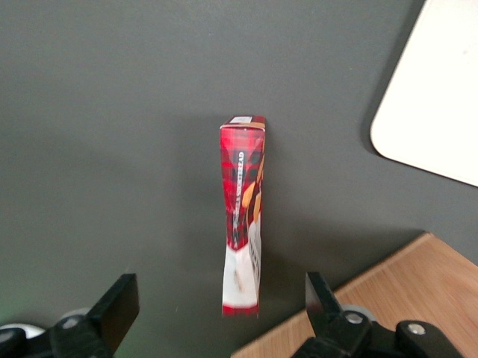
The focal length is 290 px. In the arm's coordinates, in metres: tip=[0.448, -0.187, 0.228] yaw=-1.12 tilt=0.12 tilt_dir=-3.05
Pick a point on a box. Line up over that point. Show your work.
Box: at (242, 250)
Where the gripper would land: (231, 207)
Gap right in the picture: about 0.009 m
Gap up in the picture: about -0.046 m
Picture right, in the arm's axes = (cos(yaw), sin(yaw)) = (cos(-1.12), sin(-1.12)) = (0.436, -0.900)
Picture up, in the arm's axes = (-sin(yaw), cos(yaw)) = (0.900, 0.436)
Move = gap right * picture right + gap up * picture up = 0.009 * (0.436, -0.900) + (-0.046) * (0.900, 0.436) = (-0.037, -0.028) m
New position = tip + move = (0.448, -0.187) + (-0.037, -0.028) = (0.411, -0.215) m
Length of the move = sqrt((-0.037)^2 + (-0.028)^2) = 0.046 m
Lined up already (within 0.02 m)? 0.046 >= 0.02, so no
